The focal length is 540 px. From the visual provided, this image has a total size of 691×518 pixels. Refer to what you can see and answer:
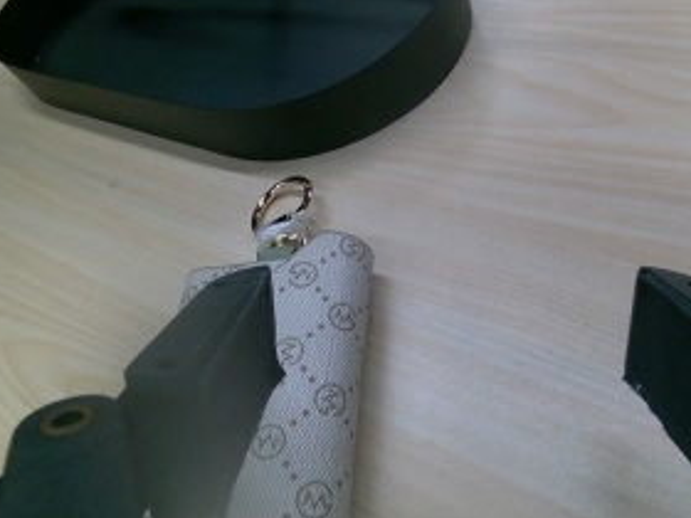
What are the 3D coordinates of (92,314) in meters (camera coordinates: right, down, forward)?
(-0.097, 0.022, 0.219)

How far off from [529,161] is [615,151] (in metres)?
0.029

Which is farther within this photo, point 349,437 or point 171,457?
point 349,437

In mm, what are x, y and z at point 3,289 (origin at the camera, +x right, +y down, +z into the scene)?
(-146, 13, 246)

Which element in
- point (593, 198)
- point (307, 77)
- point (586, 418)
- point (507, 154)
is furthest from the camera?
point (307, 77)

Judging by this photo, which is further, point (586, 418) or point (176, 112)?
point (176, 112)

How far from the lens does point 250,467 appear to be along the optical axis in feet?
0.432

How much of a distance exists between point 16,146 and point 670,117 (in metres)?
0.321

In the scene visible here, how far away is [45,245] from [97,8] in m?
0.206

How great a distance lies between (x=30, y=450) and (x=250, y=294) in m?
0.038

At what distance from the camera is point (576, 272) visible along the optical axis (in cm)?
15.8

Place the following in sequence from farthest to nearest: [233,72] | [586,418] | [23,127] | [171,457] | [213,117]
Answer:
[23,127] → [233,72] → [213,117] → [586,418] → [171,457]

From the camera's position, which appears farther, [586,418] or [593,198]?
[593,198]

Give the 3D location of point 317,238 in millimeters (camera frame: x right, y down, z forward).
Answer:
(-8, -6, 169)

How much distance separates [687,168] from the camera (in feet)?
0.534

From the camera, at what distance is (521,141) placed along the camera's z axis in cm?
19.3

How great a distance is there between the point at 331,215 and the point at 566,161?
87 mm

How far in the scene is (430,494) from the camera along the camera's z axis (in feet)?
0.455

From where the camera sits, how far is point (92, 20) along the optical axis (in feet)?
1.213

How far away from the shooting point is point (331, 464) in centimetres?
13.2

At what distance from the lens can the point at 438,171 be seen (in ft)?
0.652

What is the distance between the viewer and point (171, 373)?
6.8cm

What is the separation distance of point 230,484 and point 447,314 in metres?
0.100
